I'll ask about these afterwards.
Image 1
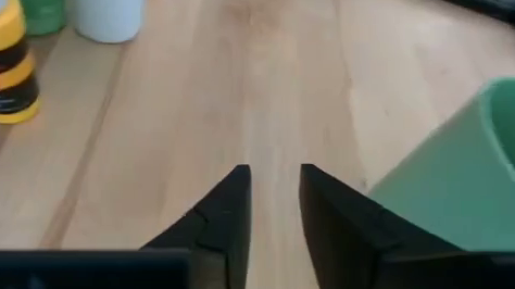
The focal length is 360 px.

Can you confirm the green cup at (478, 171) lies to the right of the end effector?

yep

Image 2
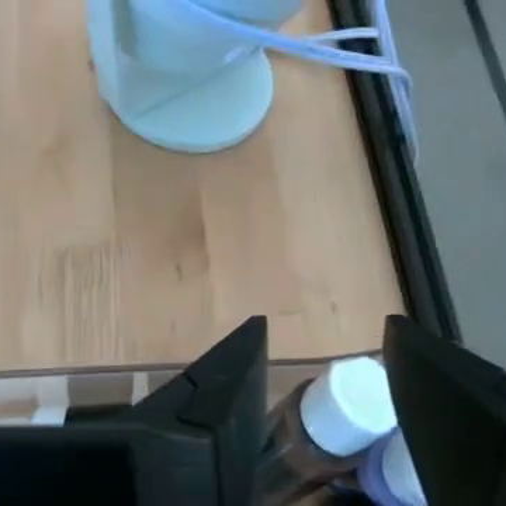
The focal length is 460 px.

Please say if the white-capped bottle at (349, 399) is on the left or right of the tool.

From what I can see, right.

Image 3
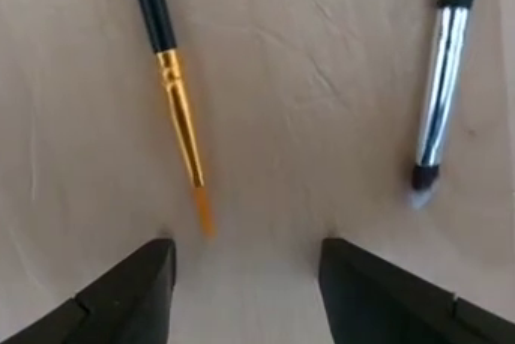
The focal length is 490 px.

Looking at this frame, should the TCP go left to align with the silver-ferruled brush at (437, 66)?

nope

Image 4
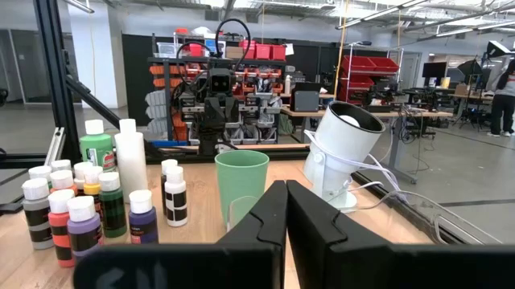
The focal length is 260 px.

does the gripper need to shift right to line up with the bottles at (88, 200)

nope

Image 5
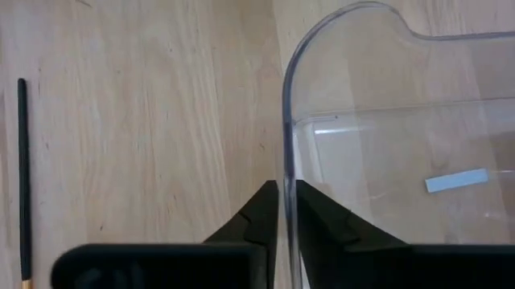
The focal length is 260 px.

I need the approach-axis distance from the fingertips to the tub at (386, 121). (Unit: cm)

7.8 cm in the pointing direction.

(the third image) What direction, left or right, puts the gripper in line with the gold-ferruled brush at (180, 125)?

Left, judging by the image.

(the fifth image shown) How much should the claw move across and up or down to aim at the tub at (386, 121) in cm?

7.6 cm to the right and 1.0 cm up should do it.

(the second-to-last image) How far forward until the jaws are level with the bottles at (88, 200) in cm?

Around 18.0 cm to go.

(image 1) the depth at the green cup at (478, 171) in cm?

I'd estimate 13.7 cm.

